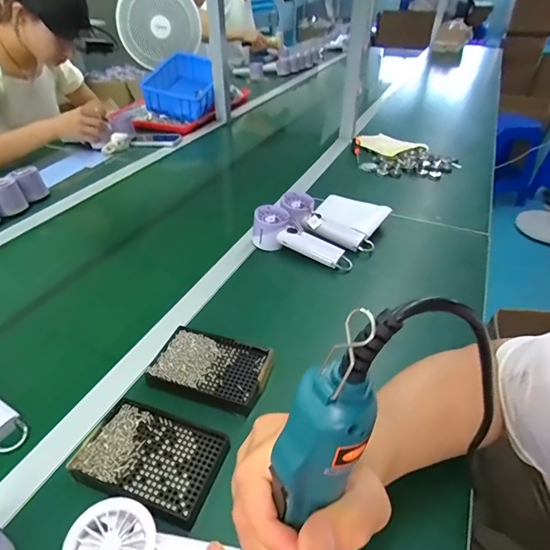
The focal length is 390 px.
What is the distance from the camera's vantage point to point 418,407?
1.070 ft

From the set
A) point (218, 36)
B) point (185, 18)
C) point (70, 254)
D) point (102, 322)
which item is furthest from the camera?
point (185, 18)

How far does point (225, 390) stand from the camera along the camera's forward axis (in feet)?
1.537

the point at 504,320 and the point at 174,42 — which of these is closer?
the point at 504,320

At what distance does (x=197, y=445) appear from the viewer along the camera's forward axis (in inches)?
16.47

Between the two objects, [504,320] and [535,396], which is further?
[504,320]

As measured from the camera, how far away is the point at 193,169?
153.2 cm

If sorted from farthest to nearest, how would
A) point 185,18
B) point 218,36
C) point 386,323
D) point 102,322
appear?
1. point 185,18
2. point 102,322
3. point 218,36
4. point 386,323

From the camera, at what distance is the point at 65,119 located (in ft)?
3.543

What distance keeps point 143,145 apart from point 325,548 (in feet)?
4.019

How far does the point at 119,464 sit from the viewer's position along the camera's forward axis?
0.399 meters

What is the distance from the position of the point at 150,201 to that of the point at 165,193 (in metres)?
0.066

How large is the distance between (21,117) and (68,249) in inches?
16.80

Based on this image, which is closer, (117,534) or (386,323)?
(386,323)

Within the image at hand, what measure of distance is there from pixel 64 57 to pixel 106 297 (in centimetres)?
82.8

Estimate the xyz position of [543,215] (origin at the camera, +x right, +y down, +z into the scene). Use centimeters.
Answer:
(161.4, -35.5, 235.2)

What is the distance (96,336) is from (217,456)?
123.7 centimetres

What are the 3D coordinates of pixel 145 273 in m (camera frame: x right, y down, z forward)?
(-0.548, -0.006, 1.656)

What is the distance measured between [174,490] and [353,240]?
504 mm

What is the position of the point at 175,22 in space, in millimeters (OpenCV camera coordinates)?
(-440, -1117, 1731)

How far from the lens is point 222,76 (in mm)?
1308

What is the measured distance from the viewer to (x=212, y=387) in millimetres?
473

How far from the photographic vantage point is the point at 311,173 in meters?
1.555
